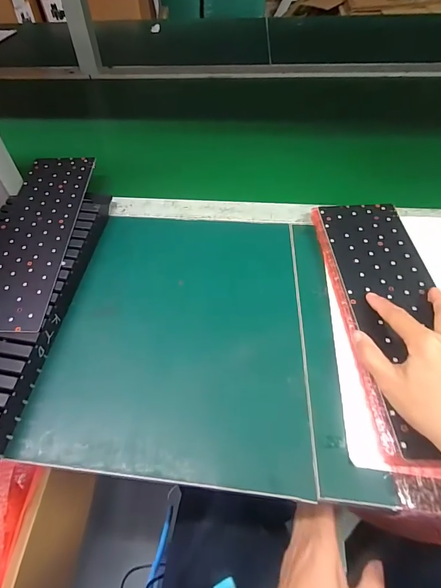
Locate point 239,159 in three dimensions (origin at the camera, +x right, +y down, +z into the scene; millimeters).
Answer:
(49, -390, 953)

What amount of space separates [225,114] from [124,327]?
742mm

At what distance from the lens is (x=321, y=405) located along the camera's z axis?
1.127ft

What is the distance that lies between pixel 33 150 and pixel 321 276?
64.8 centimetres

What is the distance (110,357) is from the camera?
1.155 feet

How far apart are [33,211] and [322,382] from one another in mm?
392

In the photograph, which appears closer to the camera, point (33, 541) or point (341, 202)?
point (33, 541)

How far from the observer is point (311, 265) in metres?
0.425

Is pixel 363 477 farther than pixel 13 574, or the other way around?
pixel 13 574

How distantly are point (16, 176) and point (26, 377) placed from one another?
28.6cm

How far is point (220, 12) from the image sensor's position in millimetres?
1973

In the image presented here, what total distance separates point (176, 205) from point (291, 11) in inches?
100.90

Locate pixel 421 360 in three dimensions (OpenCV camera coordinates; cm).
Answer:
(15.4, 4.8, 29.9)

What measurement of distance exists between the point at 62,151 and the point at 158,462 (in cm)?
70.6

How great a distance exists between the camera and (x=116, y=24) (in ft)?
3.405

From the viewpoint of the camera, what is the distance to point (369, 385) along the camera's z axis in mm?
341

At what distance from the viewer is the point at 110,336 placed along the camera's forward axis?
361 mm

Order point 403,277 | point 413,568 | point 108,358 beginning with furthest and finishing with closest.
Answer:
point 413,568 → point 403,277 → point 108,358

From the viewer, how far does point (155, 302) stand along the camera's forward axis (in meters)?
0.388

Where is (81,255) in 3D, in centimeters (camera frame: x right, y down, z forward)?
(-16.9, -4.9, 39.6)

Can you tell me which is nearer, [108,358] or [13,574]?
[108,358]

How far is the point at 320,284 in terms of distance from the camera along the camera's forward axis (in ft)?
1.355

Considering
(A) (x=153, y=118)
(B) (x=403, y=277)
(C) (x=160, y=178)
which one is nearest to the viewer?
(B) (x=403, y=277)
